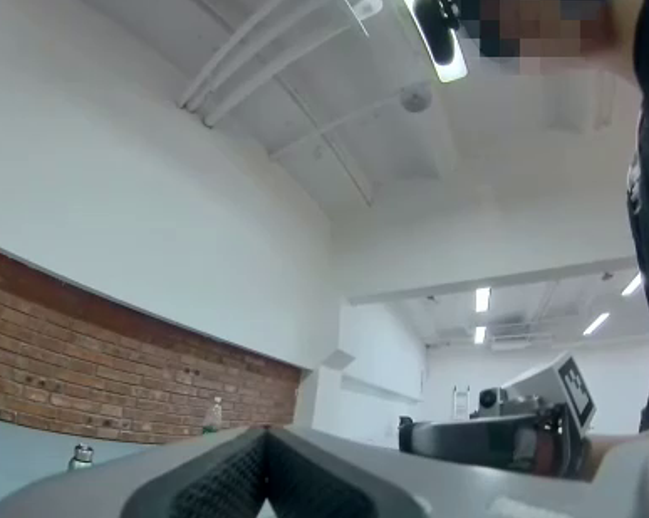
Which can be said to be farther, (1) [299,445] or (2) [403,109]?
(2) [403,109]

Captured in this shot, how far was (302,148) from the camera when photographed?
7.140ft

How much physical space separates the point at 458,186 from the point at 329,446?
2.728m

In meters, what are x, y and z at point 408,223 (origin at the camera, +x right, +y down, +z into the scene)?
(0.782, -0.336, 2.427)

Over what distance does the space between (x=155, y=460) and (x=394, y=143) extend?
102.66 inches

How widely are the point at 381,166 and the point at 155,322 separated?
2392 millimetres

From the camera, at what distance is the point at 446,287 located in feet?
6.664

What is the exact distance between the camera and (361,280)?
234.7 centimetres

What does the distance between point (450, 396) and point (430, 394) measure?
484 mm

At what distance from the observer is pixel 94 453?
53.1cm

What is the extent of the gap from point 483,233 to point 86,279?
260.8cm

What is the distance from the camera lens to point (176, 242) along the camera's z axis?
3.933ft

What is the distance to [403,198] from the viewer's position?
2.608 m

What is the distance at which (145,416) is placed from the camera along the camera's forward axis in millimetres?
886

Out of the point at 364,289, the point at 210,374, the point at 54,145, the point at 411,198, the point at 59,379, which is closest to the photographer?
the point at 59,379

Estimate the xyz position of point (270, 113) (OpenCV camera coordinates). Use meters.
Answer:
(-0.376, -1.170, 1.908)

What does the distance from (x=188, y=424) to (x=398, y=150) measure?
2.726 meters

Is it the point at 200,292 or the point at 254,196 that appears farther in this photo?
the point at 254,196

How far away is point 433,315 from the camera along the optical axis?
194.32 inches

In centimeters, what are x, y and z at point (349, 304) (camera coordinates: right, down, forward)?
(24.0, 41.4, 236.3)

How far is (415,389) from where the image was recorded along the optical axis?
4.883m

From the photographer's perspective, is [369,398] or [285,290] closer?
[285,290]

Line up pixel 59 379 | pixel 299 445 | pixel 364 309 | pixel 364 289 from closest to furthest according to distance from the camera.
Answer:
pixel 299 445 → pixel 59 379 → pixel 364 289 → pixel 364 309
